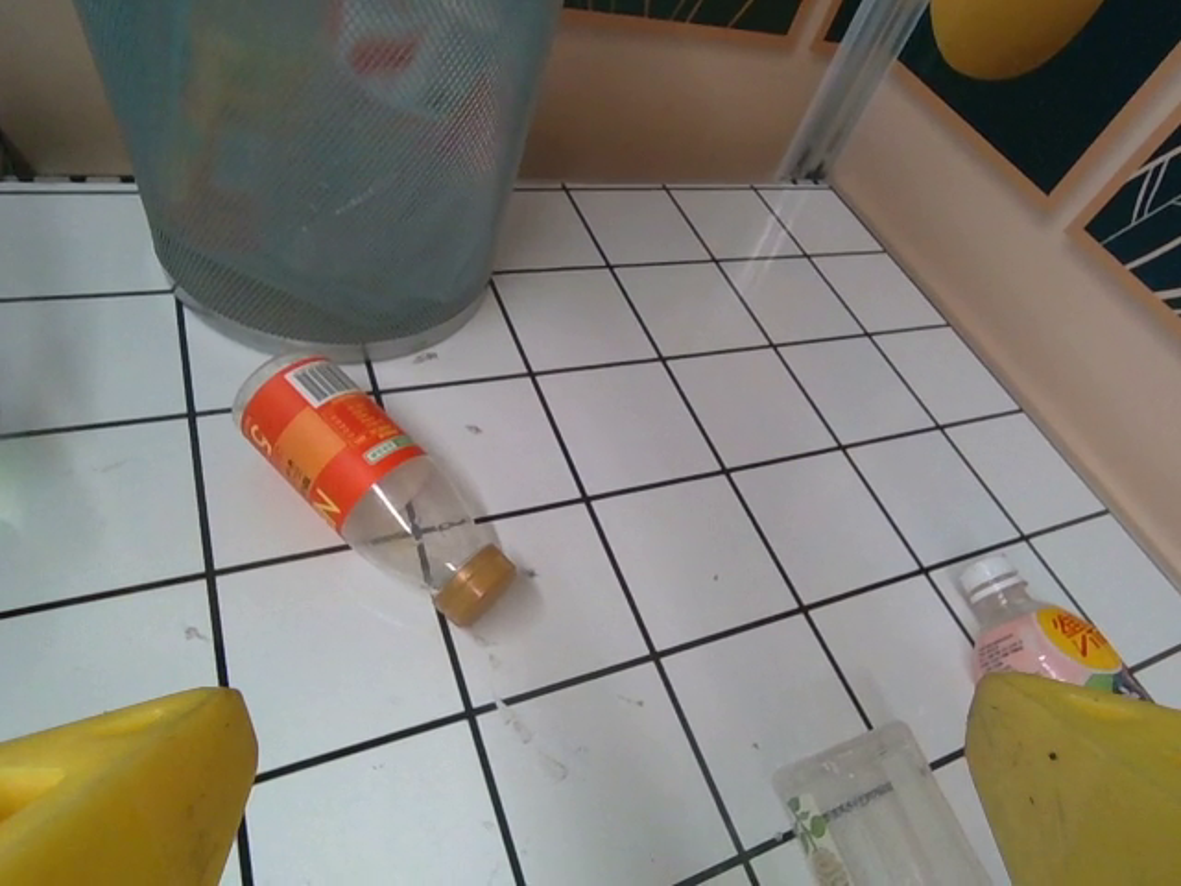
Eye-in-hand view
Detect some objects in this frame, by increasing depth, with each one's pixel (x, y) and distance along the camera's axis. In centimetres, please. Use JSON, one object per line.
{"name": "mesh trash can", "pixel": [336, 178], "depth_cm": 34.9}
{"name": "clear plastic package", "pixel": [870, 809], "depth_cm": 35.8}
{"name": "pink plastic bottle", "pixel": [1019, 634], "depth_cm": 38.2}

